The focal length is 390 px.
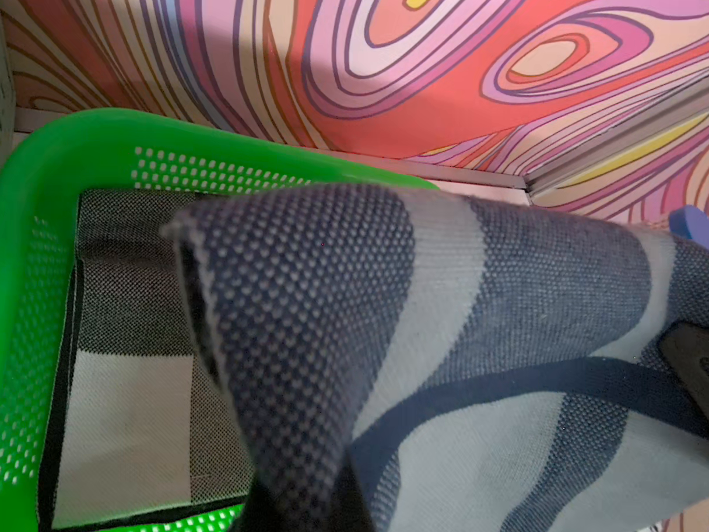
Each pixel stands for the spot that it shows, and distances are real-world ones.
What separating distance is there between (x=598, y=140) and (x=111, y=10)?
2.162 ft

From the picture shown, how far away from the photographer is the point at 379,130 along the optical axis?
18.64 inches

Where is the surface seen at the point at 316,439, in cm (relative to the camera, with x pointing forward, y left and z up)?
(7.7, 0.8, -3.1)

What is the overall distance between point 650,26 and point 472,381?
0.471 meters

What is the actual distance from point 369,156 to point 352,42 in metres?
0.184

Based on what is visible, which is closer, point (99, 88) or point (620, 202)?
point (99, 88)

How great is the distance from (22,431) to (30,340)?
0.045 m

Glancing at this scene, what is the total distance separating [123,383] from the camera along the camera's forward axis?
9.76 inches

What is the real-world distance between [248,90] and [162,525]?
326 millimetres

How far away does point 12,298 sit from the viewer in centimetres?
17.7

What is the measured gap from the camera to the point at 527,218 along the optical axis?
143 mm

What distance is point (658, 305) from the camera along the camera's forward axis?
0.195 metres

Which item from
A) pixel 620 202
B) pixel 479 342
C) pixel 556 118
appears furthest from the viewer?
pixel 620 202

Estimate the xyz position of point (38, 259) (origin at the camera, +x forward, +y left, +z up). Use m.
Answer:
(0.205, 0.183, 0.003)

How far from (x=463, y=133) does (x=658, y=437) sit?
1.308ft

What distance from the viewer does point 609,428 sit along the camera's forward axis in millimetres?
199

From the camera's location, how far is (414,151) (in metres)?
0.541

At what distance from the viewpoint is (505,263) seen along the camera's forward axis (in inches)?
5.13

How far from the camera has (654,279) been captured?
194mm

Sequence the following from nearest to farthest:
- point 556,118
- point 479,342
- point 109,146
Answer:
1. point 479,342
2. point 109,146
3. point 556,118

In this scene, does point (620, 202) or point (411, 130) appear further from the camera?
point (620, 202)

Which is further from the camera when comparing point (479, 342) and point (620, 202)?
point (620, 202)

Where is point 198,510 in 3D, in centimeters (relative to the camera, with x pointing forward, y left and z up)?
(24.5, 9.8, -14.1)
